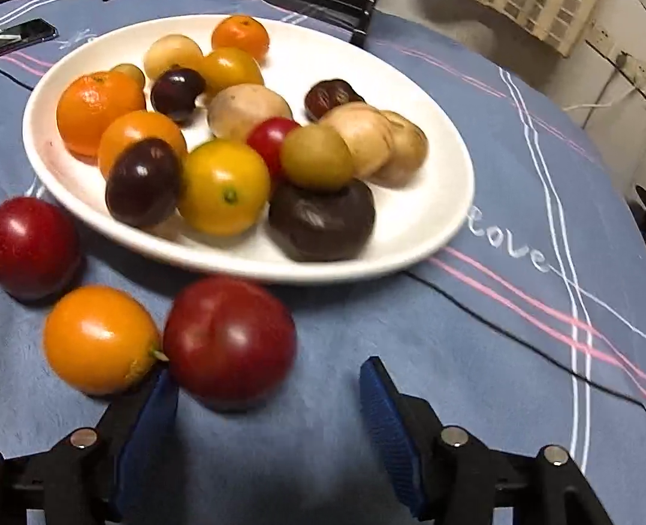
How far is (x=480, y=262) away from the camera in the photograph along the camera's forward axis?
195 mm

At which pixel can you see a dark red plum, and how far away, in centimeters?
(229,339), 9.5 centimeters

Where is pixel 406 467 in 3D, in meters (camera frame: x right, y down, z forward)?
(0.021, 0.048, 0.076)

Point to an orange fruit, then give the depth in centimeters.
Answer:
[100,339], 8.6 centimeters

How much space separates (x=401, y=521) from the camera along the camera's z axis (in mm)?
104

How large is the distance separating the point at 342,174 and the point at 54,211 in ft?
0.356

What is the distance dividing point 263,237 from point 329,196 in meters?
0.033

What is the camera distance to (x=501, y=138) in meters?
0.310

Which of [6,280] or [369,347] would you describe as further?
[369,347]

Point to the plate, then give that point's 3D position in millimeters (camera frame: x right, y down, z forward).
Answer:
(432, 234), at (46, -12, 151)

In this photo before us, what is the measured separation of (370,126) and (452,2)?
996mm

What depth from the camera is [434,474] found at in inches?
2.72

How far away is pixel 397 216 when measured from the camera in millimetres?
186

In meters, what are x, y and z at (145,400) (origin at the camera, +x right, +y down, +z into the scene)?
(-0.046, 0.037, 0.084)

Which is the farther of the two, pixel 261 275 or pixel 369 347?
pixel 369 347

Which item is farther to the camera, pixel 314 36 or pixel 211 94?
pixel 314 36

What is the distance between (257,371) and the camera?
3.78 inches

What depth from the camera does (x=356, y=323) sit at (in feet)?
0.485

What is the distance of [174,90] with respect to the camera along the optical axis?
16.9cm

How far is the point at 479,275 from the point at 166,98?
0.631ft
